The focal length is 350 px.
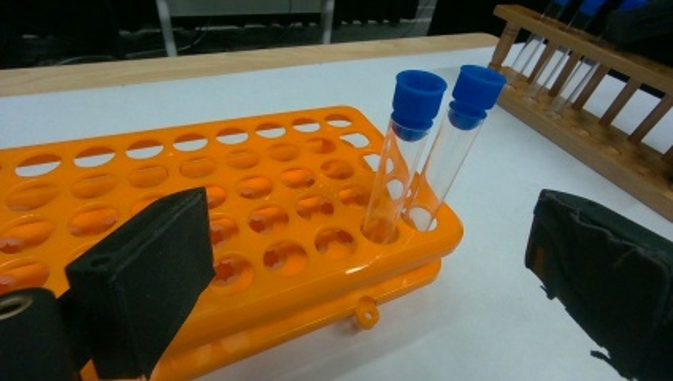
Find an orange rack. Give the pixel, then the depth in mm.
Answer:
(262, 238), 146 mm

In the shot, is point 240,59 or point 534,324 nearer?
point 534,324

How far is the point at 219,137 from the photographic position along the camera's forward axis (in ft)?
0.682

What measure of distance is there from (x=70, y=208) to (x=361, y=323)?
13.6cm

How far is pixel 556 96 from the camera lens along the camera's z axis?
373 mm

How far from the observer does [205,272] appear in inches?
3.39

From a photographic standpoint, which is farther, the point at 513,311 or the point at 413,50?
the point at 413,50

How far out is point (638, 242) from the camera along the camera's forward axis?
6.2cm

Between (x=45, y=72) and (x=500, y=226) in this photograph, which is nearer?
(x=500, y=226)

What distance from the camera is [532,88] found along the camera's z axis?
370 mm

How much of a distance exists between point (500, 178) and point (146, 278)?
0.275m

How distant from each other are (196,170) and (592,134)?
35.0 cm

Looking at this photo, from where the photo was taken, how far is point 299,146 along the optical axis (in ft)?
0.642

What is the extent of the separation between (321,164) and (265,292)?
8.1 centimetres

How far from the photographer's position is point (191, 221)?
80 mm

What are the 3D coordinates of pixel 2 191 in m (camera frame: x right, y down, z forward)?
(-0.144, 0.000, 0.147)

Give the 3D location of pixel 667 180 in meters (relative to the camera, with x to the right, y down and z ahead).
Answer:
(0.274, -0.009, 0.284)

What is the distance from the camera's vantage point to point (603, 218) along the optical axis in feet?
0.232
